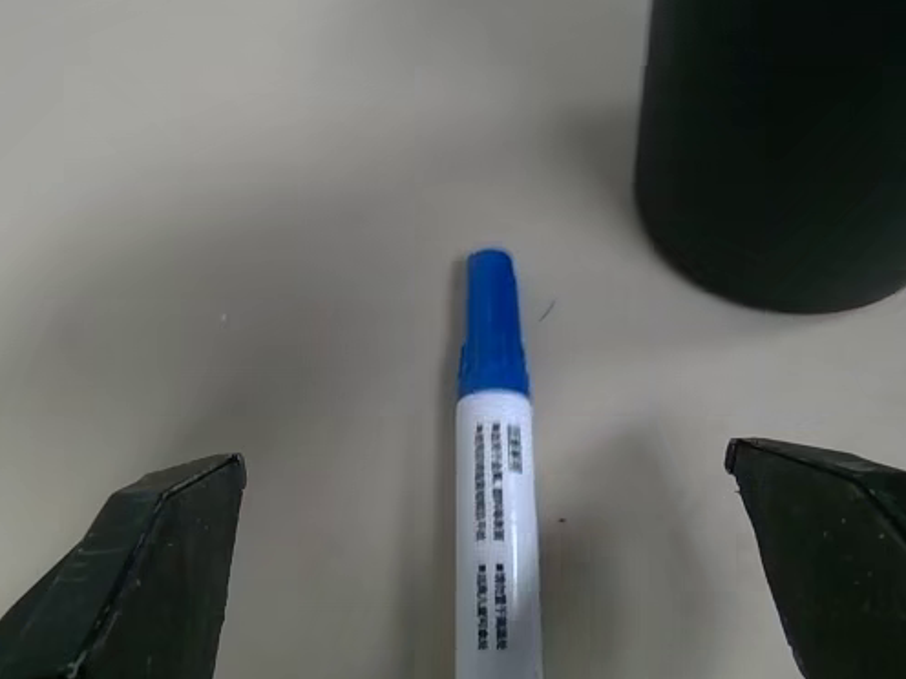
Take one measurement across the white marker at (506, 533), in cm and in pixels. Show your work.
Physical size ≈ 1.2 cm
Edge pixels: (455, 533), (537, 533)
Size in the image = 537 - 455 = 82 px
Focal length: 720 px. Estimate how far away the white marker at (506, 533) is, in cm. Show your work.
Distance from the camera = focal length × physical size / size in the image = 720 × 1.2 / 82 = 10.5 cm
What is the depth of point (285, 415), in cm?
13.8
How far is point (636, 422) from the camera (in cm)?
12.6
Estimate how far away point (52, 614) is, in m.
0.062
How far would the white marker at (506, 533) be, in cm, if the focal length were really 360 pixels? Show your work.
Distance from the camera = focal length × physical size / size in the image = 360 × 1.2 / 82 = 5.3 cm
